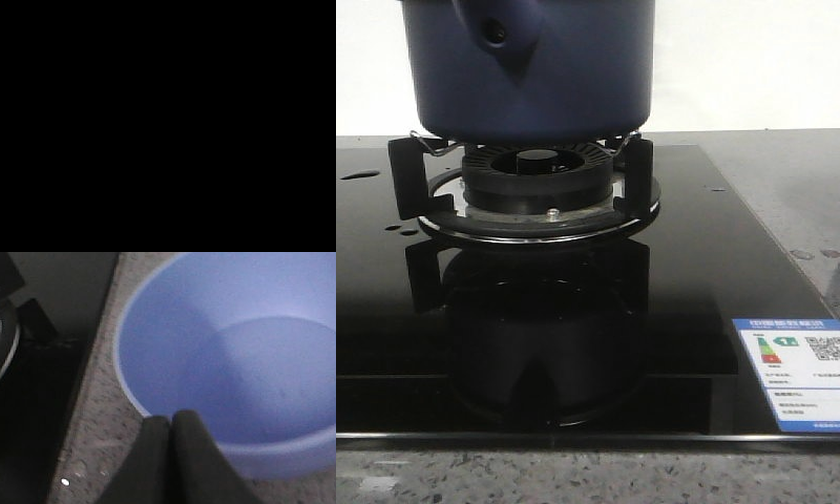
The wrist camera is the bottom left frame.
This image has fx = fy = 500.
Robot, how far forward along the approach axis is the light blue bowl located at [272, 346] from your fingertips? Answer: 0.186 metres
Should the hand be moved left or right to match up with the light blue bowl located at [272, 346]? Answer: right
